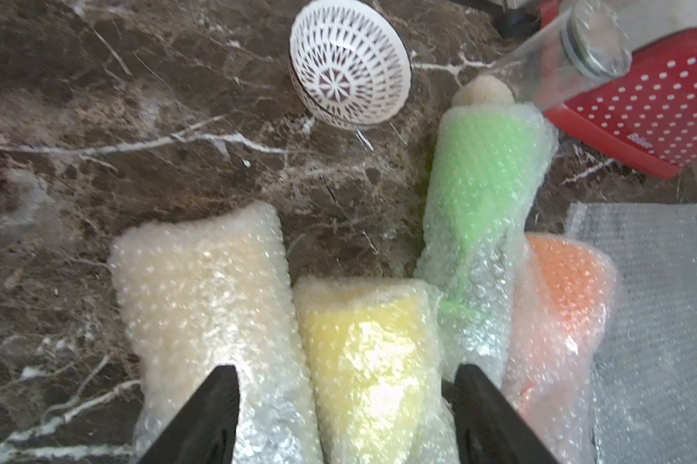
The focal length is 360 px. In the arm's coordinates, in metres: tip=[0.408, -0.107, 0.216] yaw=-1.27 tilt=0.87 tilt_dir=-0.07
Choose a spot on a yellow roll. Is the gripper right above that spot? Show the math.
Yellow roll: at (364, 361)
Where the gripper would land: (258, 345)
Gap right in the picture ≈ 0.062 m
Gap up in the picture ≈ -0.010 m
Picture right, in the arm's axes = (cos(yaw), sin(yaw)) = (cos(-1.27), sin(-1.27)) = (0.296, -0.955)
Picture up, in the arm's axes = (-sin(yaw), cos(yaw)) = (0.955, 0.296)
Move = gap right × picture right + gap up × picture up = 0.062 × (0.296, -0.955) + (-0.010) × (0.955, 0.296) = (0.009, -0.062) m
Goal = tip + move = (0.408, -0.107) + (0.009, -0.062) = (0.417, -0.169) m
Length of the move = √(0.009² + (-0.062)²) = 0.063 m
Lined up (within 0.02 m)? 0.063 ≥ 0.02, so no
